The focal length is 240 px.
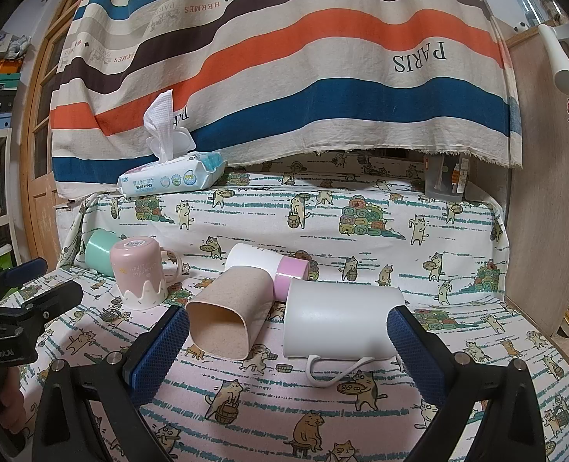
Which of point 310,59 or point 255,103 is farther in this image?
point 255,103

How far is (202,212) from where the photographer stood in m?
0.383

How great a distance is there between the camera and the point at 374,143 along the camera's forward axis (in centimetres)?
33.3

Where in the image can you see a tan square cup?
[227, 314]

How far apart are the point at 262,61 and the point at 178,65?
201mm

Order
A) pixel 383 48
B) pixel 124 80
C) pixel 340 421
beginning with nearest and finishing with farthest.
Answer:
pixel 340 421
pixel 383 48
pixel 124 80

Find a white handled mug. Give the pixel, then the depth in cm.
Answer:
[340,323], 18.9 cm

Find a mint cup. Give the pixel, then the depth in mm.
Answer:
(100, 251), 375 mm

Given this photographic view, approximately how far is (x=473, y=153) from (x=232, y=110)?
411mm

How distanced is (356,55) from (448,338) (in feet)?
1.370

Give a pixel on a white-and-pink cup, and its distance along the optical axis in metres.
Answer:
(268,267), 0.310 metres

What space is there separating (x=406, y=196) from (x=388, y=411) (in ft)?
1.018

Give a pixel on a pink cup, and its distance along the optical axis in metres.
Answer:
(140, 273), 0.283 metres

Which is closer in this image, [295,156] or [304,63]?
[304,63]

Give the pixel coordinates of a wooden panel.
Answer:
(541, 229)

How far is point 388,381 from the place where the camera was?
6.99 inches

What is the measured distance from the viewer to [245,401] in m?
0.166

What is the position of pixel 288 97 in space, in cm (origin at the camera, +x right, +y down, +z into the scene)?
(0.5, -23.0, 36.2)

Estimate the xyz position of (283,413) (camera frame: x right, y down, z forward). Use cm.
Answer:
(-0.2, 15.0, 15.4)

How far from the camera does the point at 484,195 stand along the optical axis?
1.112ft

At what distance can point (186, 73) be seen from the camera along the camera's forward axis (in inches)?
15.81

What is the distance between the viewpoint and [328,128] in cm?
31.1

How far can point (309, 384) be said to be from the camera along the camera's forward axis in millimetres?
186
